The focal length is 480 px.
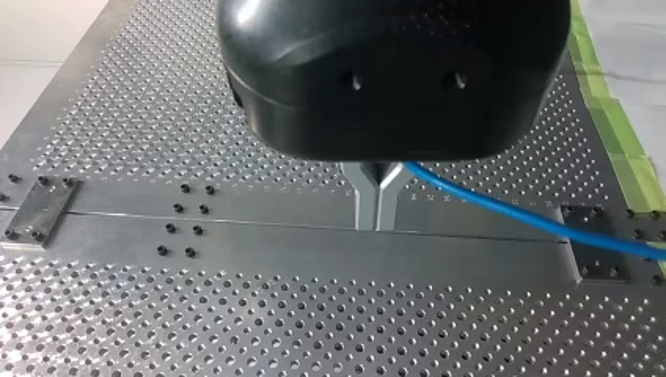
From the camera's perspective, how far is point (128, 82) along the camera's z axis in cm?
71.1

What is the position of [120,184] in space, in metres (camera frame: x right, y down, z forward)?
(-0.265, -0.023, 0.581)

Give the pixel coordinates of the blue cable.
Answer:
[503, 211]

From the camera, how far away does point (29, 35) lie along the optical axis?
5.533 feet

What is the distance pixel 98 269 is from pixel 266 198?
19.4cm

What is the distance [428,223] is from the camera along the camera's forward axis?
1.806ft

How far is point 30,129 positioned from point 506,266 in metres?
0.63

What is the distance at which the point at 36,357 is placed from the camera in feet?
1.46

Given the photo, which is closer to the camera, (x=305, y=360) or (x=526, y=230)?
(x=305, y=360)

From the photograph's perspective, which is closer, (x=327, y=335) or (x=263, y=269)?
(x=327, y=335)

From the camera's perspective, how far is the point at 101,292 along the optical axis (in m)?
0.49

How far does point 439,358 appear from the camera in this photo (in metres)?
0.45

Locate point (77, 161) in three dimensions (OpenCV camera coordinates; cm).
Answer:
(-33.0, -5.4, 60.6)

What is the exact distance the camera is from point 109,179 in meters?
0.59

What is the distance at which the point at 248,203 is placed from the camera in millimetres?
566

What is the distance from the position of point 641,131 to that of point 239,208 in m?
0.55

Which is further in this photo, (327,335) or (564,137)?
(564,137)

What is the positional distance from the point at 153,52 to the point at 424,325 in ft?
1.96
